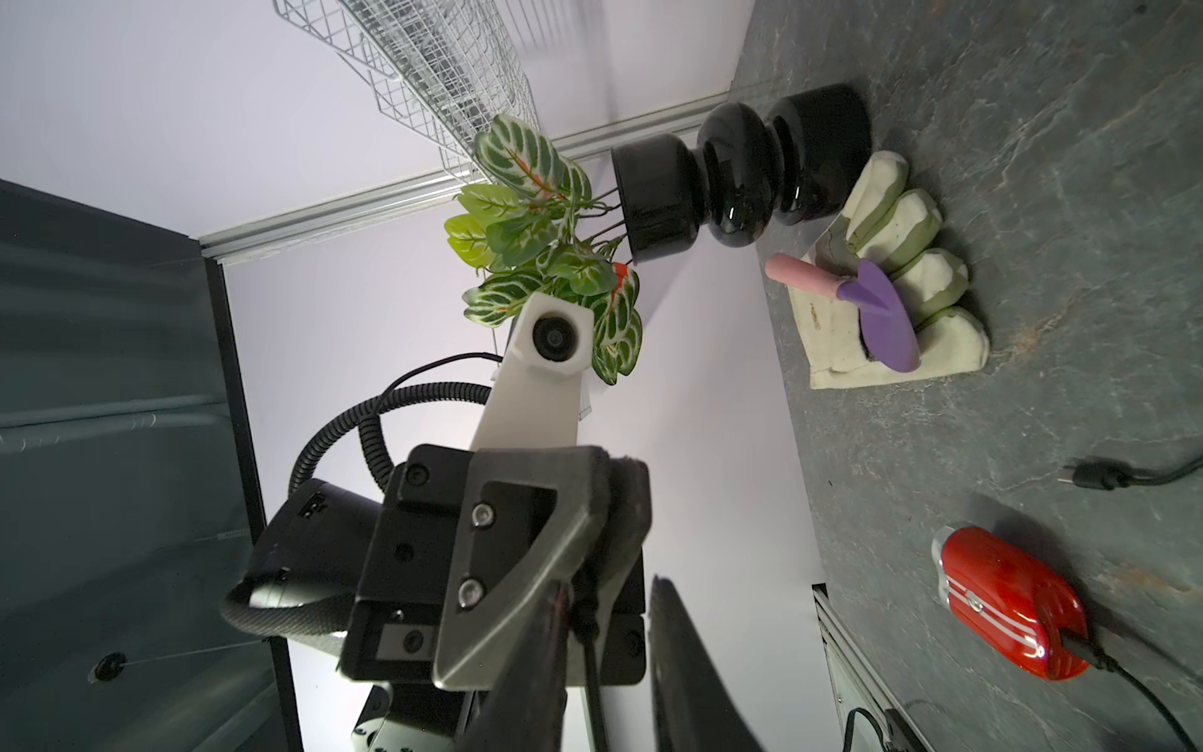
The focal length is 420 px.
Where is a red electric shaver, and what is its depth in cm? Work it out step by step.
Location: (1012, 611)
Opposite edges: (984, 640), (1045, 564)
Size in the image = sqrt((1045 - 984)^2 + (640 - 564)^2) = 97 px
Physical size: about 5.1 cm
Depth = focal length * physical size / size in the image = 420 * 5.1 / 97 = 22.1 cm
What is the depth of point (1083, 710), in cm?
21.5
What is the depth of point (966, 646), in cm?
30.2
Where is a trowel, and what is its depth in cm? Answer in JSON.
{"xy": [888, 331], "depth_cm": 29.3}
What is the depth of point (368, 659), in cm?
12.8
